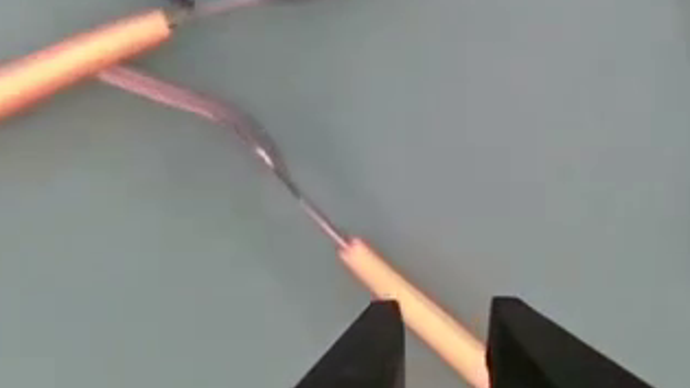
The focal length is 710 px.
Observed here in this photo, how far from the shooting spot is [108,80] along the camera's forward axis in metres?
0.226

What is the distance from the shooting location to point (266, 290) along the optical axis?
0.246 meters

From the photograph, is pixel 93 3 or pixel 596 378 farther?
pixel 93 3

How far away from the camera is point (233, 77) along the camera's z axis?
23.0 cm

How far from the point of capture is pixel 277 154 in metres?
0.237

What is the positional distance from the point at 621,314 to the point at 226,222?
0.491ft

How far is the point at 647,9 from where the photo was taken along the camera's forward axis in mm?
239

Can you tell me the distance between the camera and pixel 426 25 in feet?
0.765

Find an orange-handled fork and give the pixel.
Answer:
[410,305]

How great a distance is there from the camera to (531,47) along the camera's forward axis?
23.8 cm

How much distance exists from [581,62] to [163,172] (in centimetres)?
14.5

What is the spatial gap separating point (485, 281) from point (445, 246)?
2.0 centimetres

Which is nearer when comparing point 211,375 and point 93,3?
point 93,3

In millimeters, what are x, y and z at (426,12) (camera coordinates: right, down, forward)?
(26, -59, 232)

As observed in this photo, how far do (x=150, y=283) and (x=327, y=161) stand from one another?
73mm

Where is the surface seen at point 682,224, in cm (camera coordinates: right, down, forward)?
(12.5, 1.1, 25.7)

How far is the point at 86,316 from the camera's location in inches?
9.49

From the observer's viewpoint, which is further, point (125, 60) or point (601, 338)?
point (601, 338)
